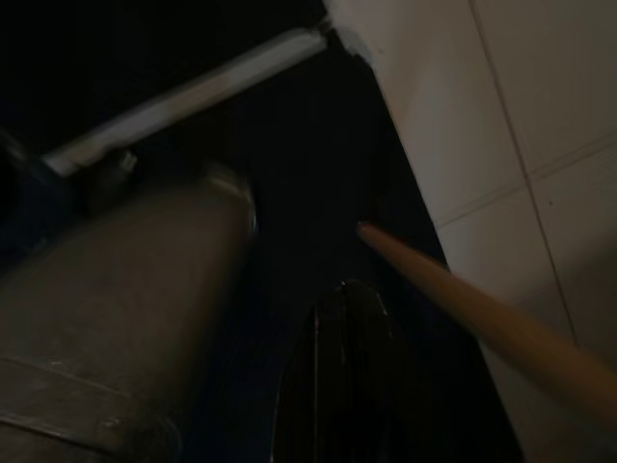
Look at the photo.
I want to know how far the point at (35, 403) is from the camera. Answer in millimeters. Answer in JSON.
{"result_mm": 85}
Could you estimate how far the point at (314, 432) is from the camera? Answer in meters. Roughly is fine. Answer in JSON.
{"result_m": 0.06}
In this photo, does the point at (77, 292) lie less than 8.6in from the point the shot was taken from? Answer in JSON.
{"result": true}
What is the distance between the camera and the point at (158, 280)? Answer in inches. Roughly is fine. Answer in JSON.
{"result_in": 5}
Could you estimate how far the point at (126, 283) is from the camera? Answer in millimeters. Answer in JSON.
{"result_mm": 122}
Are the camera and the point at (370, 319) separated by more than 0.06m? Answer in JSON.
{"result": true}
